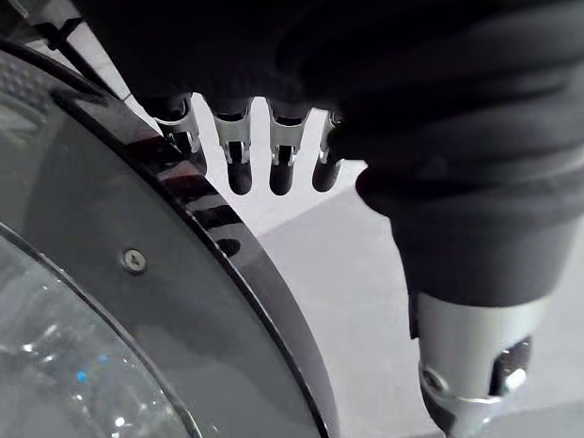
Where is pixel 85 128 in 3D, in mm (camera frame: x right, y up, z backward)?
(-62, 27, -87)

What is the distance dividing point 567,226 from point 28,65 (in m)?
0.138

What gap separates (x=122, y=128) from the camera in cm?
9.2

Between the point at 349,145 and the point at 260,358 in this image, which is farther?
the point at 260,358

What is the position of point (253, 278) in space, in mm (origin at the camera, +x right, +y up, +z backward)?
(-13, -20, -93)

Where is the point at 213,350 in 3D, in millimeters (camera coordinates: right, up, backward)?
(-27, -46, -98)

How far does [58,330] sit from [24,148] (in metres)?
0.071

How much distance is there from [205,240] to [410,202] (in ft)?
0.196

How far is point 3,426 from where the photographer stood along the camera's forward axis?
10.9 centimetres

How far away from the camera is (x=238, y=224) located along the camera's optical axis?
0.102 m

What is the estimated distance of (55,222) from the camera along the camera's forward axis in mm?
99

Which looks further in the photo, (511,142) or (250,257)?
(250,257)

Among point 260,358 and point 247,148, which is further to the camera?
point 247,148

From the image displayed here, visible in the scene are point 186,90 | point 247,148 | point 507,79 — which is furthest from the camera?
point 247,148

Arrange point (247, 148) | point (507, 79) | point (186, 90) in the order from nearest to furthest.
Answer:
point (507, 79) < point (186, 90) < point (247, 148)

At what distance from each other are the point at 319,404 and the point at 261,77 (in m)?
0.108

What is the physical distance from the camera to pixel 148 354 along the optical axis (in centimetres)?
10.7

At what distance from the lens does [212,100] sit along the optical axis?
0.114 m

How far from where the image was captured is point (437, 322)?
0.224 ft

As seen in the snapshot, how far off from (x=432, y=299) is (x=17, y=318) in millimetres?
152

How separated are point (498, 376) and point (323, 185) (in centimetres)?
13.9

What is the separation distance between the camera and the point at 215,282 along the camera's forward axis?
0.090 metres

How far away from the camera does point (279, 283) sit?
0.107 m
